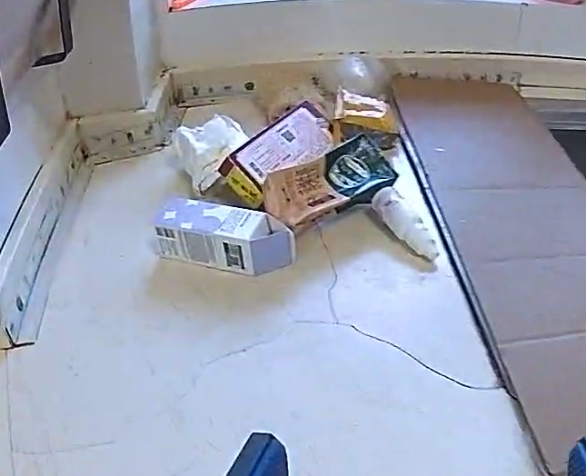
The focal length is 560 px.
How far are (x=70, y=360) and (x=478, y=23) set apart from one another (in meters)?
0.59

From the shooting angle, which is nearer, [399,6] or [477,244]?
[477,244]

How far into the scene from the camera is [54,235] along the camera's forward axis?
1.578ft

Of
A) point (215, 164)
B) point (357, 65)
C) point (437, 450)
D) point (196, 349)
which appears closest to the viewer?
point (437, 450)

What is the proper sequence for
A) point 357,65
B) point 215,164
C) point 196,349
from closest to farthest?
point 196,349 < point 215,164 < point 357,65

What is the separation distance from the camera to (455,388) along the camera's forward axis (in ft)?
1.10

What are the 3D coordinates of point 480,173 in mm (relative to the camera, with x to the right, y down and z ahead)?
(170, -61, 500)

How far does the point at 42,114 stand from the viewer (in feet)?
1.64

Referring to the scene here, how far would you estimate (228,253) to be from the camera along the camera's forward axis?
41.5cm

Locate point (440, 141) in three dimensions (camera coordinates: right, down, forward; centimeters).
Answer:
(14.4, -9.9, 54.7)

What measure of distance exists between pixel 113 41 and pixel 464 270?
1.325 ft

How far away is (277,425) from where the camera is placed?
0.33 meters

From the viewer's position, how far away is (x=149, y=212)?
1.622ft

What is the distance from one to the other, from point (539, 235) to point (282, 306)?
21.7 cm

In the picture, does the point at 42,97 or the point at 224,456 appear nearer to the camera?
the point at 224,456

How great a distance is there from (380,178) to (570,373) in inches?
8.57

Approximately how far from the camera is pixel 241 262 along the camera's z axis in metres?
0.42

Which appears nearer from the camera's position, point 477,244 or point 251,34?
point 477,244

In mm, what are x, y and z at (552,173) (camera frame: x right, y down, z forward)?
(248, -66, 504)

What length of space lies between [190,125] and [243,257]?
0.26 meters

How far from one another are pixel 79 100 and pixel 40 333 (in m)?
0.27

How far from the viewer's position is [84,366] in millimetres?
368

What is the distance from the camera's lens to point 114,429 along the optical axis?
12.95 inches
